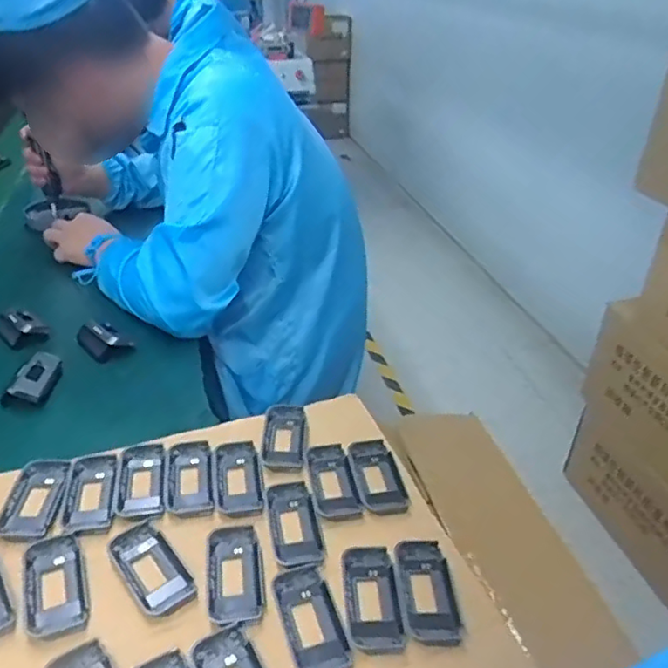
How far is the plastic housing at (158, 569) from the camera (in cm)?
41.7
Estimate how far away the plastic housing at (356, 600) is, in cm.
40.2
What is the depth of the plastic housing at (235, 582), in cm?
41.3
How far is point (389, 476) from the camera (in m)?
0.486
